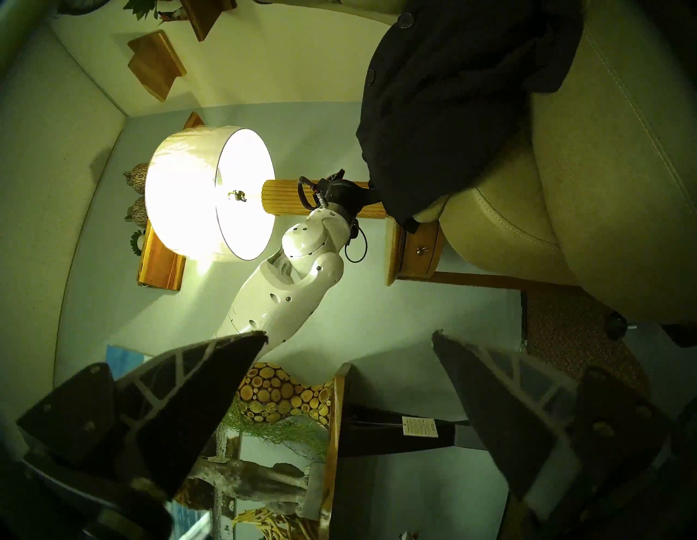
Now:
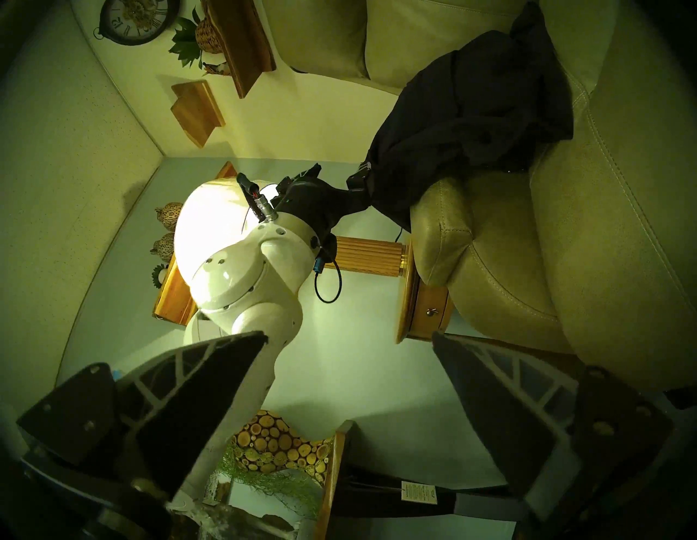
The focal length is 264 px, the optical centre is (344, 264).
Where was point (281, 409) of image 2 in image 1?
[280, 360]
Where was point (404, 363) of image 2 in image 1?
[397, 304]
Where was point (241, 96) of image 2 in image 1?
[200, 39]
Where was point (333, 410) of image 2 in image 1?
[330, 355]
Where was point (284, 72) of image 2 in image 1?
[246, 8]
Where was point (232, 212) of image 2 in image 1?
[201, 163]
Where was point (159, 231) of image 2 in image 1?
[131, 197]
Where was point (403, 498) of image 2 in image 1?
[405, 433]
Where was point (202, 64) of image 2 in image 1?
[157, 14]
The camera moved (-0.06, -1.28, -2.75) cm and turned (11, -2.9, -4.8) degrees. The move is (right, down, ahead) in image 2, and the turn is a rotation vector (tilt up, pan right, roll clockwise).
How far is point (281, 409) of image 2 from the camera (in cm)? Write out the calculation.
Match in image 1: (280, 360)
Lens distortion: small
Without the rotation = (280, 360) rotated by (-11, 2.9, 4.8) degrees = (278, 415)
Parallax in y = 415 - 409 = 6 px, too small to triangulate
Depth by eye ~ 105.9 cm
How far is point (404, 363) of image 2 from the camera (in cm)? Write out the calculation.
Match in image 1: (397, 304)
Lens distortion: small
Without the rotation = (397, 304) rotated by (-11, 2.9, 4.8) degrees = (408, 364)
Parallax in x = 408 - 404 = 4 px, too small to triangulate
Depth by eye ~ 109.3 cm
